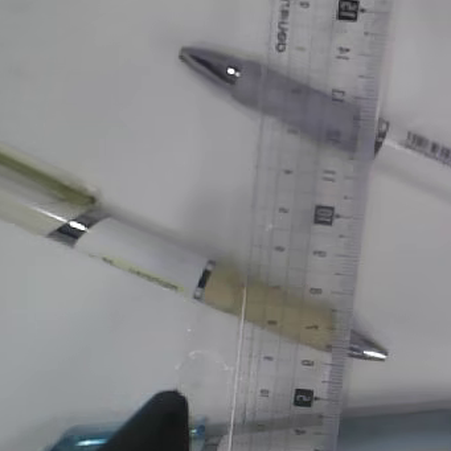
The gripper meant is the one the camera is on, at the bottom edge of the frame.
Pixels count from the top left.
The grey-gripped pen at (443, 168) — left of the gripper or not?
No.
The yellowish pen at (139, 254) — left of the gripper or not?
Yes.
How far sideways must you move the gripper to be aligned with the blue-grey pen at (285, 449)?
Left 10 millimeters.
What horizontal-and-vertical displacement aligns the gripper with the ruler at (304, 287)?
Left 4 millimeters and up 8 millimeters.
Would the hand remain short of the ruler at (304, 287) following a 75 millimeters forward move along its axis?
No.
